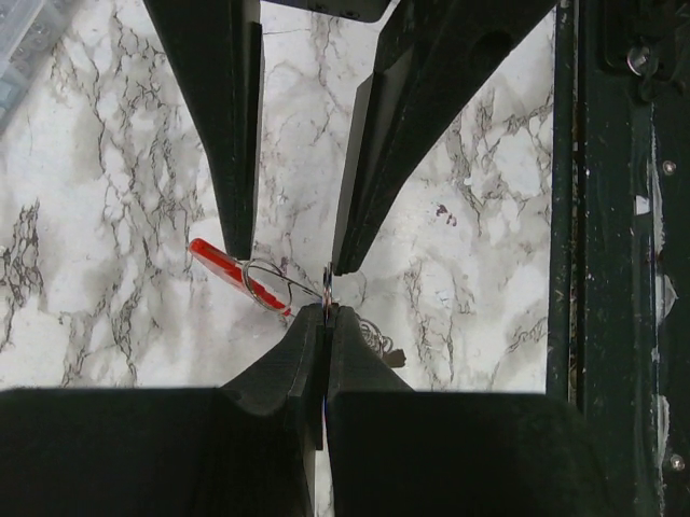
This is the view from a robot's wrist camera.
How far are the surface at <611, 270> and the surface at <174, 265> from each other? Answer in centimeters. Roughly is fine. 34 cm.
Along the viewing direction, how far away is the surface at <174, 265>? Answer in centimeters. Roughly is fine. 29 cm.
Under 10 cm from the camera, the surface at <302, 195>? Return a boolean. False
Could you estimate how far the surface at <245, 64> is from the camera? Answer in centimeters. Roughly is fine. 9 cm.
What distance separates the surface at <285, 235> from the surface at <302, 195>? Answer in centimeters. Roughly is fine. 3 cm.
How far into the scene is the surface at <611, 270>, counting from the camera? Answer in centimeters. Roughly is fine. 34 cm.
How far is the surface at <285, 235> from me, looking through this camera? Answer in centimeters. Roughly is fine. 30 cm.
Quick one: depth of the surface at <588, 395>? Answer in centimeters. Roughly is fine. 33 cm.
